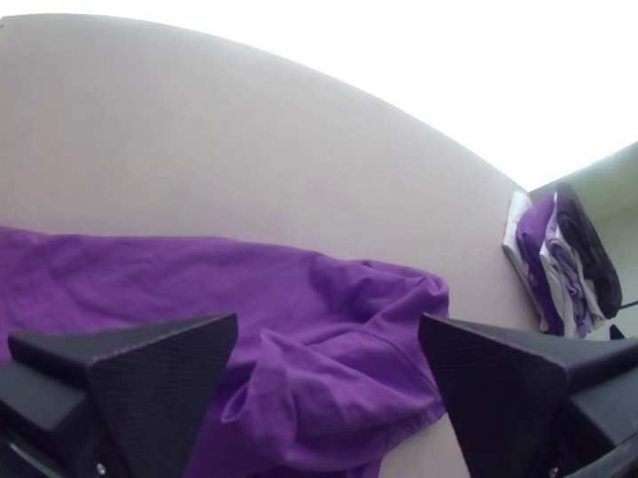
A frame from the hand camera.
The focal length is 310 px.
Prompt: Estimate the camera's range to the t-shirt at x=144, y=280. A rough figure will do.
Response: 18 cm.

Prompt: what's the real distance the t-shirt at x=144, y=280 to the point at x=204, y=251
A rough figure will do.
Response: 5 cm.

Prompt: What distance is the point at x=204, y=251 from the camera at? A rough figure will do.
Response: 21 cm.

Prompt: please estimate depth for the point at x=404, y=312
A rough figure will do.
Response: 21 cm.

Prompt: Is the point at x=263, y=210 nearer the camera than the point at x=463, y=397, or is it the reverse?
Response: The point at x=463, y=397.

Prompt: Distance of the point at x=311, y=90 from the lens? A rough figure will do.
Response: 36 cm.

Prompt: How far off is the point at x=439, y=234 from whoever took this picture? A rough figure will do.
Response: 40 cm.

